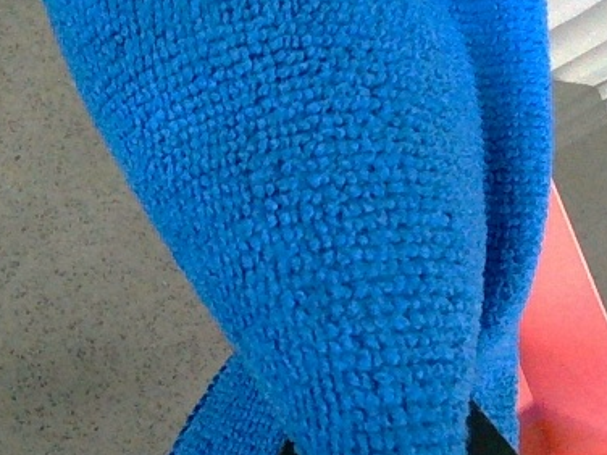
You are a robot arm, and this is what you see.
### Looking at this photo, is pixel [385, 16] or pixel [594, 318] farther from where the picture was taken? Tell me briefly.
That would be pixel [594, 318].

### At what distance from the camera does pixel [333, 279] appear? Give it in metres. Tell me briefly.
I'd say 0.071 m.

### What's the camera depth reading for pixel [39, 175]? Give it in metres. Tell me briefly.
0.423 m, roughly.

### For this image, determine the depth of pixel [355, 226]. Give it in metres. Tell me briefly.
Depth: 0.072 m.

